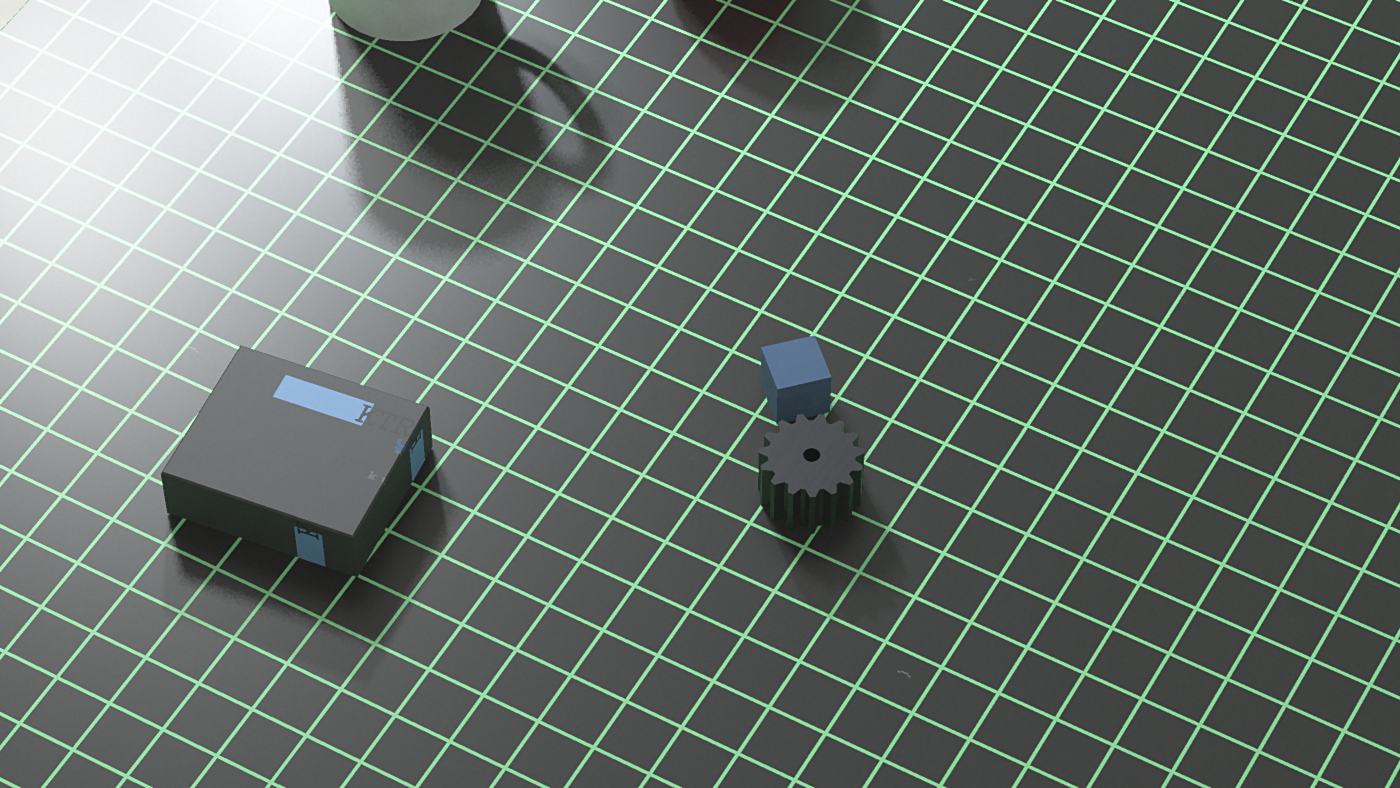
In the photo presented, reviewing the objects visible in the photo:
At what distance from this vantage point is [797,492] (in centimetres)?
160.1

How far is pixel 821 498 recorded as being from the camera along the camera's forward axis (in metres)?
1.606

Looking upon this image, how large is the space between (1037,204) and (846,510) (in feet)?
0.608

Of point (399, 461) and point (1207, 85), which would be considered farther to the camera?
point (1207, 85)

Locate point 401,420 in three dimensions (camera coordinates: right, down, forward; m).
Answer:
(-0.117, 0.010, 1.618)

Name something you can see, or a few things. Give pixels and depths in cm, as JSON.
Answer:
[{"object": "gear", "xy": [811, 473], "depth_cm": 160.6}, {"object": "cube", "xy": [795, 379], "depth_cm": 163.7}]

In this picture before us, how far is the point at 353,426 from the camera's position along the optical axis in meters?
1.616

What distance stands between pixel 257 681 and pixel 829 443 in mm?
240

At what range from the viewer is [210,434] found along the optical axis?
1614 millimetres

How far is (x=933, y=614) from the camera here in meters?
1.593

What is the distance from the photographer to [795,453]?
1.612 meters

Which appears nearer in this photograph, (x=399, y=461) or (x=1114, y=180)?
(x=399, y=461)

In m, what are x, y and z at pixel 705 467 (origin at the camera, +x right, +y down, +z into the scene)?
(0.002, 0.029, 1.638)

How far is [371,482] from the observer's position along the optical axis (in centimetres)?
159.9

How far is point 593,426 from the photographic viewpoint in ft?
5.415

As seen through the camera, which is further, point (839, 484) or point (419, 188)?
point (419, 188)

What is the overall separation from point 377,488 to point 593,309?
141 millimetres

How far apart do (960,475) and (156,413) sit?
0.321 meters
